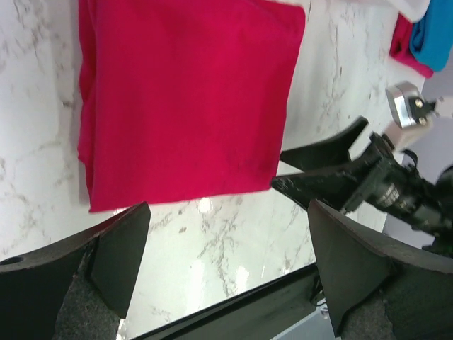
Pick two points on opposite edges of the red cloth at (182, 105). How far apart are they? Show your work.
True size ≈ 21.4 cm
Endpoints: (83, 105), (285, 105)
Size in the image = 285 − 83 = 202 px
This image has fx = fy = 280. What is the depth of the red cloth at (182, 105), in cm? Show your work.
Depth = focal length × true size ÷ size in the image = 280 × 21.4 ÷ 202 = 29.7 cm
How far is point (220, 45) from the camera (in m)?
0.270
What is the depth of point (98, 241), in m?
0.091
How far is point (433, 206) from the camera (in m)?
0.299
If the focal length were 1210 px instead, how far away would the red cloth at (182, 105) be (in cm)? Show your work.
Depth = focal length × true size ÷ size in the image = 1210 × 21.4 ÷ 202 = 128.2 cm
